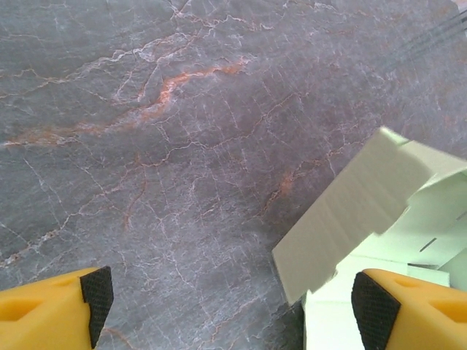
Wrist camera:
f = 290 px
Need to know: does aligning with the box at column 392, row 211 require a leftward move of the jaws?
no
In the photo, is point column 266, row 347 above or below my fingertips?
In the photo, point column 266, row 347 is below the fingertips.
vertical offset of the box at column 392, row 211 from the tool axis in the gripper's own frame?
2 millimeters up.
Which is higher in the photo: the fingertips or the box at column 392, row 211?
The box at column 392, row 211 is higher in the photo.
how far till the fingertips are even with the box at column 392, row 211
Roughly 40 millimeters ahead of the tips.
